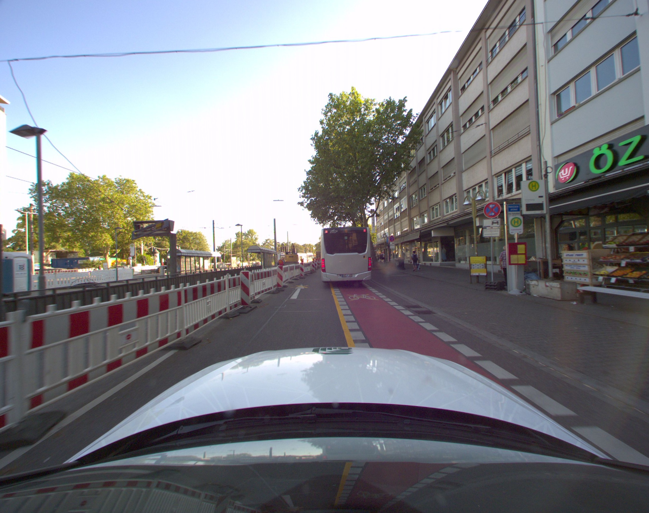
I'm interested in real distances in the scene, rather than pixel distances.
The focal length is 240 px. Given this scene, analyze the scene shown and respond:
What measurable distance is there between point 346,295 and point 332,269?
2.27 m

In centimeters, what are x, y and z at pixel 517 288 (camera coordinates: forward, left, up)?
(813, -630, -112)

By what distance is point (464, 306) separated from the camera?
23.4ft

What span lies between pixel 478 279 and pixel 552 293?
418 centimetres

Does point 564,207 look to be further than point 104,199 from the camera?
No

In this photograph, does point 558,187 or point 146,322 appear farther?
point 558,187

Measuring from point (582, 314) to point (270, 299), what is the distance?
342 inches

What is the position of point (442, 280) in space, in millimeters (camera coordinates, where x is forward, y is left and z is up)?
(13014, -6095, -1329)

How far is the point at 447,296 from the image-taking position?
875cm

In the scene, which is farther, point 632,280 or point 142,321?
point 632,280

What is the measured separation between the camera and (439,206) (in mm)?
22140

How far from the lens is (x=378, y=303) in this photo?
7971mm

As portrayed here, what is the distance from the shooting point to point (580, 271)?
8.87 meters

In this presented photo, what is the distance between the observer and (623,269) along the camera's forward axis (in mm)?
7707

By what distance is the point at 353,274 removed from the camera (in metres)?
11.8

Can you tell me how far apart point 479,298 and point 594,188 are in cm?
463

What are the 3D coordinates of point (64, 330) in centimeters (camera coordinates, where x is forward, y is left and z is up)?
(251, 274, -77)

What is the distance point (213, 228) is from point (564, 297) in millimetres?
42331

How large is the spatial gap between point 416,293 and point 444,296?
1213 millimetres

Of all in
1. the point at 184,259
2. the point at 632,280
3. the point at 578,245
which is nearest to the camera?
the point at 632,280

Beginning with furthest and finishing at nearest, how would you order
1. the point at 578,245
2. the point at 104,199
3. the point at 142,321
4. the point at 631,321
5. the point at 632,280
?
the point at 104,199
the point at 578,245
the point at 632,280
the point at 631,321
the point at 142,321

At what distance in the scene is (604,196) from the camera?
688 cm

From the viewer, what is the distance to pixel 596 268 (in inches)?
335
